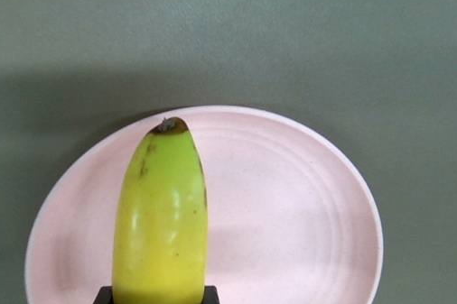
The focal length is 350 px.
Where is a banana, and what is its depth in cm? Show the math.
Position in the image: (159, 250)
Opposite edges: (113, 253), (205, 257)
Apparent size = √((205 − 113)² + (257 − 253)²) = 92 px
Real size ≈ 3.6 cm
Depth = focal length × real size ÷ apparent size = 350 × 3.6 ÷ 92 = 13.7 cm
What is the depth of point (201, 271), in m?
0.136
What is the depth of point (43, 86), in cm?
17.5
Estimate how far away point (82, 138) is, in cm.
18.5
